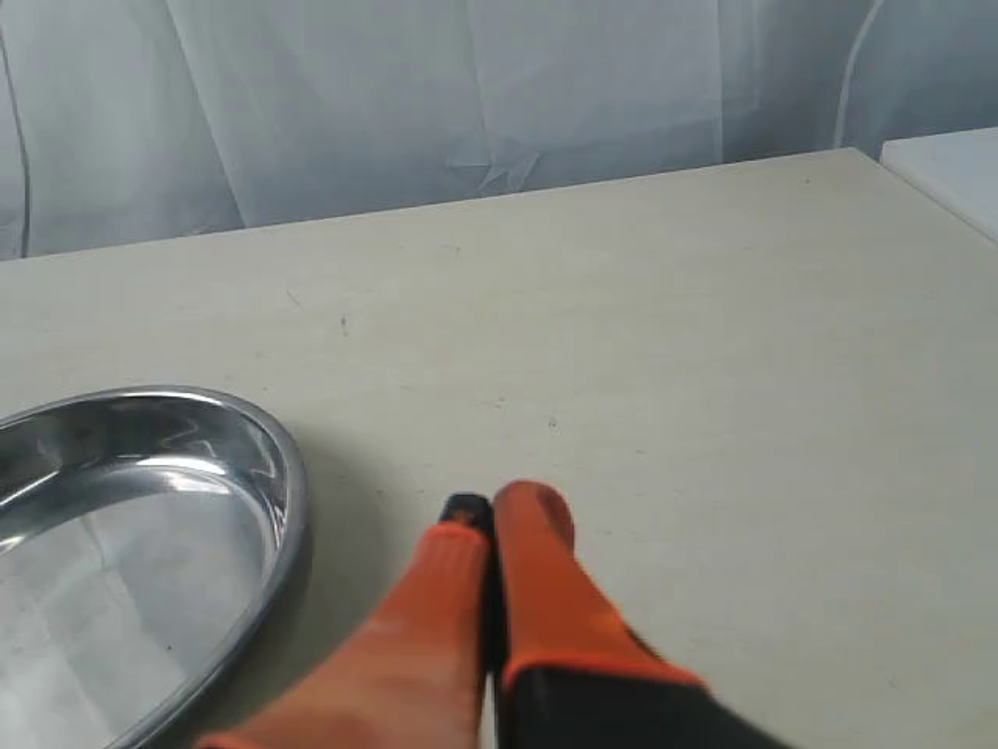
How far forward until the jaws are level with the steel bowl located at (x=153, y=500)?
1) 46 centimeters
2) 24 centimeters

2

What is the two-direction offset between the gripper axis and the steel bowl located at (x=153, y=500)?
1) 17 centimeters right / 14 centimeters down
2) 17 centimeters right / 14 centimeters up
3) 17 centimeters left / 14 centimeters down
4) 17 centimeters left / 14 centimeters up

3

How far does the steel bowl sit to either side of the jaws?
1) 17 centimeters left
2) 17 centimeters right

1

